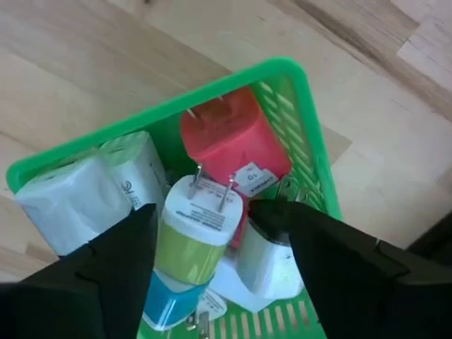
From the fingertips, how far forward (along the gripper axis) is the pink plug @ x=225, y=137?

Approx. 18 millimeters.

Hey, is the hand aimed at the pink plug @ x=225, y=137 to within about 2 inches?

Yes.

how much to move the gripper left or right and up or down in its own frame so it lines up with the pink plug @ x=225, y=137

1 millimeter left / 25 millimeters up.

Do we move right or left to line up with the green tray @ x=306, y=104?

Right.

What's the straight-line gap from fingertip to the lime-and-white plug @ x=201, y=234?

Approx. 14 millimeters.

